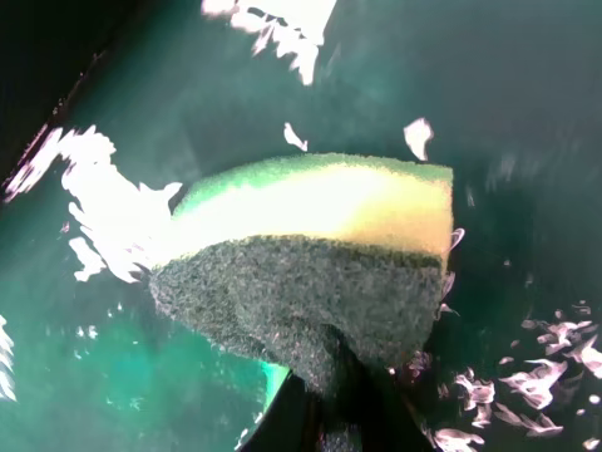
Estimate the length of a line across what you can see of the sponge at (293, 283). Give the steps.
Real size ≈ 4.3 cm
Edges: (282, 366), (311, 155)
Size in pixels = √((311 − 282)² + (366 − 155)²) = 213 px
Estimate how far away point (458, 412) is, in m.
0.101
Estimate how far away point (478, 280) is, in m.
0.093
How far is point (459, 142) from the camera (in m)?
0.086
